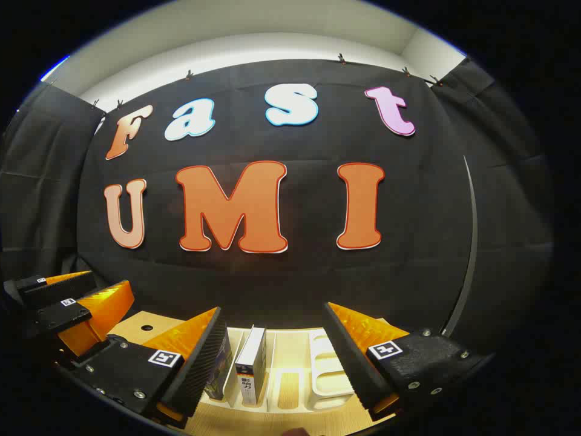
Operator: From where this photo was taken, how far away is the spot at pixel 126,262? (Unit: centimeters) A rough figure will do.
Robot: 59 cm.
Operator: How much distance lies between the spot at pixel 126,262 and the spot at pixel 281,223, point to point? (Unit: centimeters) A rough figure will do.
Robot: About 69 cm.
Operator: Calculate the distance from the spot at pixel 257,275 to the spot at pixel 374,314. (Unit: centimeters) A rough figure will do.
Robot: ~51 cm
